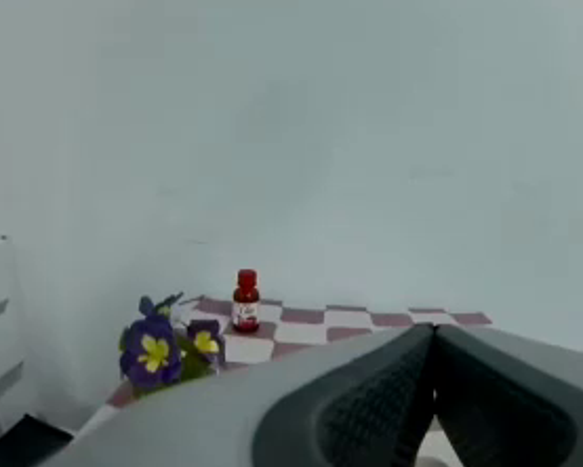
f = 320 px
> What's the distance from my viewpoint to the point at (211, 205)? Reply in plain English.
That's 70.6 centimeters.
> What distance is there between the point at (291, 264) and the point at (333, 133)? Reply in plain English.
Approximately 28.7 centimeters.
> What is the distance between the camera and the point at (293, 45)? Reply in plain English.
It's 61.9 centimeters away.
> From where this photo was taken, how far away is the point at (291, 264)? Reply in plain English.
Approximately 70.5 centimeters.
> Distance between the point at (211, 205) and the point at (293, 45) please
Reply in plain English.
It's about 37.2 centimeters.
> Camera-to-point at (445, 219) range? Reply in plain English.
Its depth is about 64.2 centimeters.
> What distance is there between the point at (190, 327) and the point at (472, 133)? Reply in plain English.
About 63.6 centimeters, straight-line.
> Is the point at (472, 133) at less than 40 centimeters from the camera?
no
